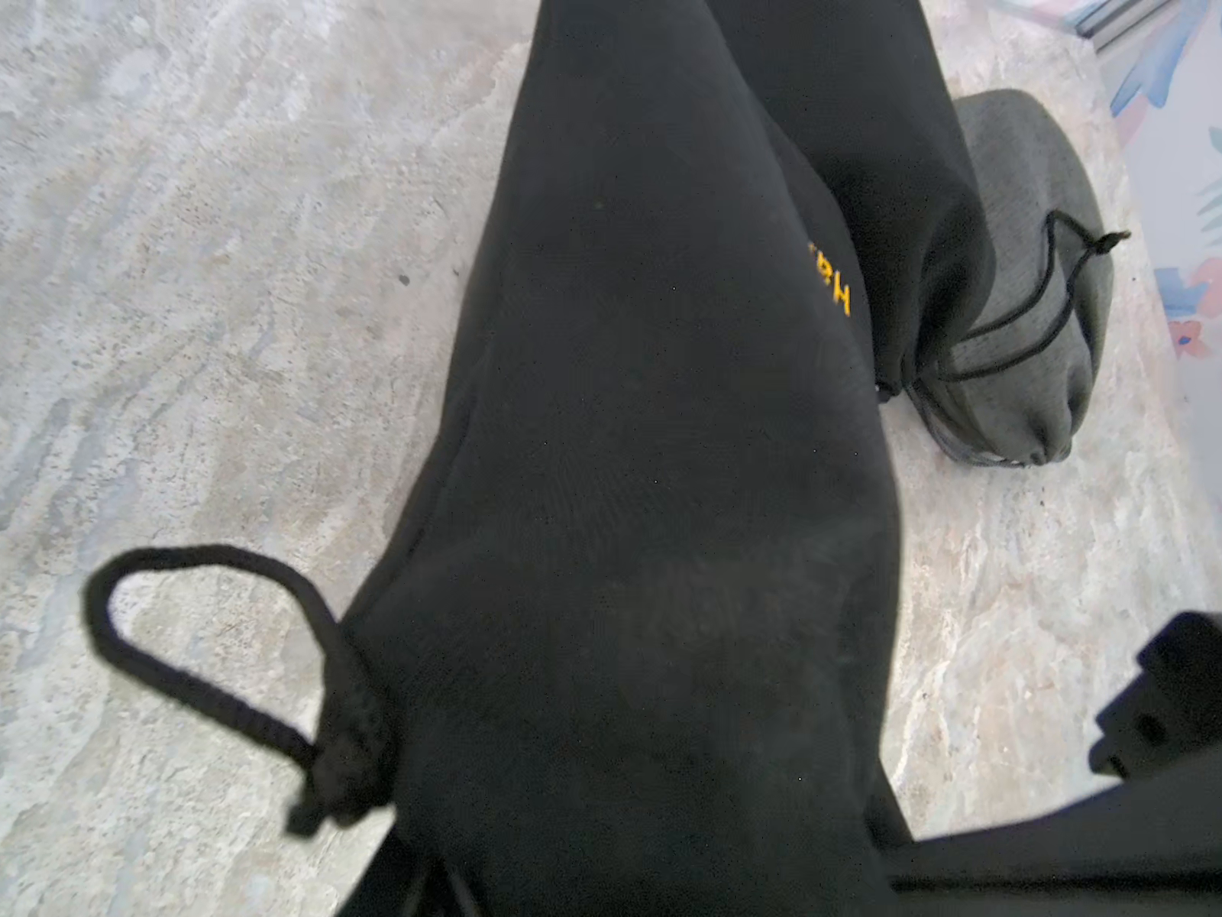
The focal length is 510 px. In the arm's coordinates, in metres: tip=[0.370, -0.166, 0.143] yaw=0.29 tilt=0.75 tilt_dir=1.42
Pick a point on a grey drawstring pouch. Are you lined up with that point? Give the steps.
Grey drawstring pouch: pixel (1027, 262)
Spot straight below the gripper: (470, 658)
Error right in the image ≈ 0.300 m
Error up in the image ≈ 0.195 m
Image right, in the arm's axes = (cos(yaw), sin(yaw)) = (cos(0.29), sin(0.29)) = (0.958, 0.286)
Image up, in the arm's axes = (-sin(yaw), cos(yaw)) = (-0.286, 0.958)
Move = error right × image right + error up × image up = 0.300 × (0.958, 0.286) + 0.195 × (-0.286, 0.958) = (0.232, 0.273) m
Target = tip + move = (0.370, -0.166) + (0.232, 0.273) = (0.602, 0.107) m
Length of the move = √(0.232² + 0.273²) = 0.358 m
Lined up (within 0.02 m)? 0.358 ≥ 0.02, so no
